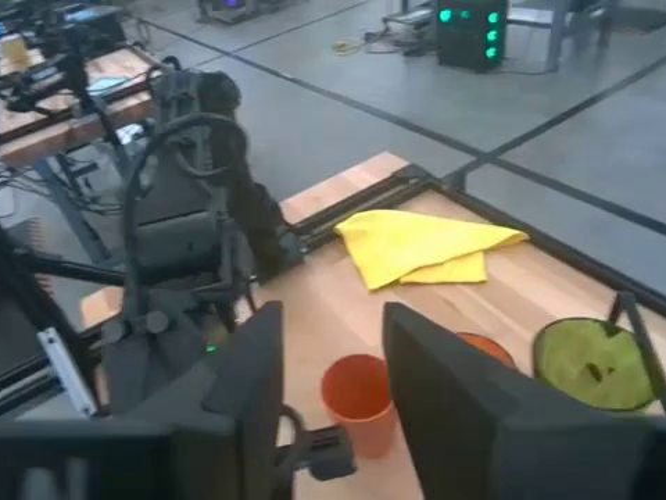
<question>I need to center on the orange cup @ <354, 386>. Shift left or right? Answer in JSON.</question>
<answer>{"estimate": "right"}</answer>
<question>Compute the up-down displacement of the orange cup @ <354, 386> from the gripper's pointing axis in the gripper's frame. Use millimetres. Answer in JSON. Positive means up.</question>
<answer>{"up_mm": -253}</answer>
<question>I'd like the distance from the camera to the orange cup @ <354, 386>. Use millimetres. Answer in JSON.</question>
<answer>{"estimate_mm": 489}</answer>
